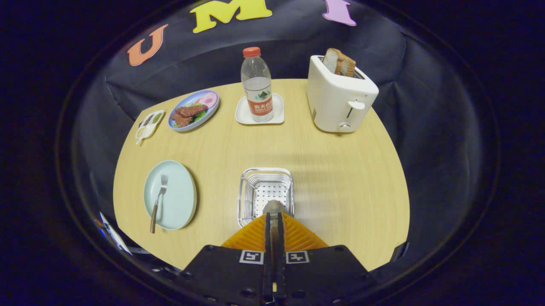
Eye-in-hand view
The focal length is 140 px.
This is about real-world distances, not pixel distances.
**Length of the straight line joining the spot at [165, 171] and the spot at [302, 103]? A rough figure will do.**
47 centimeters

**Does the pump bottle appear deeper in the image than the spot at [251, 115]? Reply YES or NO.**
The camera can't see the pump bottle from here.

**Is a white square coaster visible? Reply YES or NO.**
YES

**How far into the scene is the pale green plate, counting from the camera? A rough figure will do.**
26 centimeters

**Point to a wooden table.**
[340, 178]

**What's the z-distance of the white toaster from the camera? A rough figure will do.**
22 centimeters

